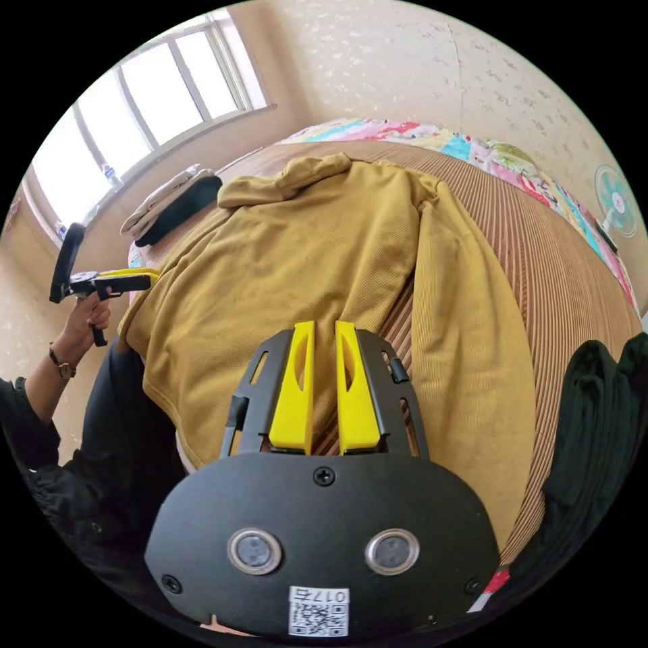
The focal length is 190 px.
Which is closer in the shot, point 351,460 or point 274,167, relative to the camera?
point 351,460

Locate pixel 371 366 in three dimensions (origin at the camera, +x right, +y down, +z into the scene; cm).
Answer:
(2.2, 1.6, 8.7)

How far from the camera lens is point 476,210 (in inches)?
9.20

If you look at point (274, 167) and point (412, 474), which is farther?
point (274, 167)

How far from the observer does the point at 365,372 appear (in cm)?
8.6

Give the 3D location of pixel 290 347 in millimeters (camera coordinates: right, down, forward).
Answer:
(-19, 8, 98)

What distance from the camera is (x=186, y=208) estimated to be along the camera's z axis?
15.76 inches

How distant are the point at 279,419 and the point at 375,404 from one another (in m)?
0.038

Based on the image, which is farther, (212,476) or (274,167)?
(274,167)

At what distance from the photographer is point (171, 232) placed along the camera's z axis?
409 mm

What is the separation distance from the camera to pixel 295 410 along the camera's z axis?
70 mm

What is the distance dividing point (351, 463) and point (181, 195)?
68.1 centimetres

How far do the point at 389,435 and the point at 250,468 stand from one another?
0.049 meters

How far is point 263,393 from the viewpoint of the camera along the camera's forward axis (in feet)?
0.246

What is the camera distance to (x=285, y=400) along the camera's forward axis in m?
0.073

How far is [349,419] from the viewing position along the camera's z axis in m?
0.067

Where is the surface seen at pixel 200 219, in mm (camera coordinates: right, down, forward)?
(-338, -301, 390)

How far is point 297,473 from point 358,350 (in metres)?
0.066

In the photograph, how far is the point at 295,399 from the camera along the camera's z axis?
73 mm

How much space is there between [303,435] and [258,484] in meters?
0.024

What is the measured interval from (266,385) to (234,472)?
3.9 cm
